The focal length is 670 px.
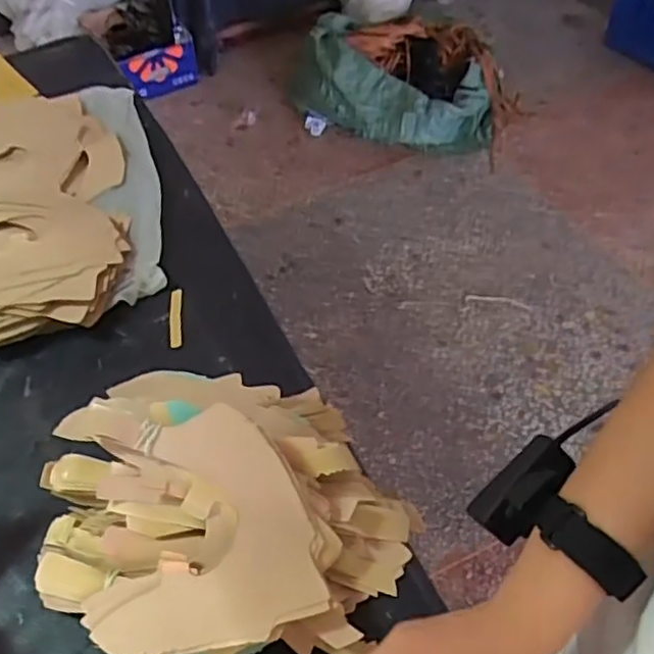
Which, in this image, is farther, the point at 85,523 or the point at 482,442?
the point at 482,442

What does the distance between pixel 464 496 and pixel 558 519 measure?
100.0 cm

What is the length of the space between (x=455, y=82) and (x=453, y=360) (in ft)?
3.045

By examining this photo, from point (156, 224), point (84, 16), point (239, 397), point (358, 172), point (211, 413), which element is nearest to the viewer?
point (211, 413)

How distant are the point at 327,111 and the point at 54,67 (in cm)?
125.6

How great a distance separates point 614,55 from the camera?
7.538 ft

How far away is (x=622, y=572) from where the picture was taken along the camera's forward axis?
14.43 inches

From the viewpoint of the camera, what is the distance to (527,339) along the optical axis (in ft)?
5.301

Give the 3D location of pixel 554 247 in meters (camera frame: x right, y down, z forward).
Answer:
(0.582, -0.195, 1.793)

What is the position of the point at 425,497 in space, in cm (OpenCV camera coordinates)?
(20.1, 34.8, 133.8)

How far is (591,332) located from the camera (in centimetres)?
162.0

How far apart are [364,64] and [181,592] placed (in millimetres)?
1859

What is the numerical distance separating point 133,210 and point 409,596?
0.514 meters

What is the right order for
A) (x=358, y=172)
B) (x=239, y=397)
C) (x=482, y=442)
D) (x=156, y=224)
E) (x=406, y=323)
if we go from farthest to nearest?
1. (x=358, y=172)
2. (x=406, y=323)
3. (x=482, y=442)
4. (x=156, y=224)
5. (x=239, y=397)

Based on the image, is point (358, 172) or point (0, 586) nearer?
point (0, 586)

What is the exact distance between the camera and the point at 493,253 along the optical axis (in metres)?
1.804

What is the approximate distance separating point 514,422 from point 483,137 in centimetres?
100.8

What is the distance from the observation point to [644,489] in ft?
1.231

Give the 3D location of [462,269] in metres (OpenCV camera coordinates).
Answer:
(0.344, -0.137, 1.764)

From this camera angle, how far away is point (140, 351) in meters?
0.641

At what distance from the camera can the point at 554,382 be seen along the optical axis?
150.9 centimetres

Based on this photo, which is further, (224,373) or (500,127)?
(500,127)

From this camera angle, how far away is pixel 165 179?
2.628ft
